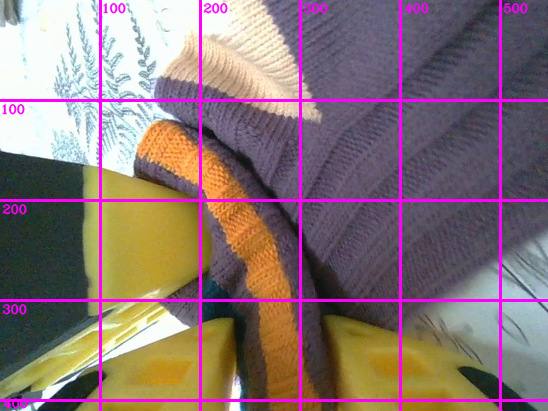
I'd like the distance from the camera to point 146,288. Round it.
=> 0.08 m.
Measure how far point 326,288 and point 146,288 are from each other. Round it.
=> roughly 0.05 m
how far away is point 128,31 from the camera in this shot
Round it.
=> 0.13 m, roughly.
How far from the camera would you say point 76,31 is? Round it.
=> It's roughly 0.16 m from the lens.
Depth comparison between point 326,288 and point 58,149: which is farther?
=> My answer is point 58,149.
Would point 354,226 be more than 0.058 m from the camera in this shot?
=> Yes.
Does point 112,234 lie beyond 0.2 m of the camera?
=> No.
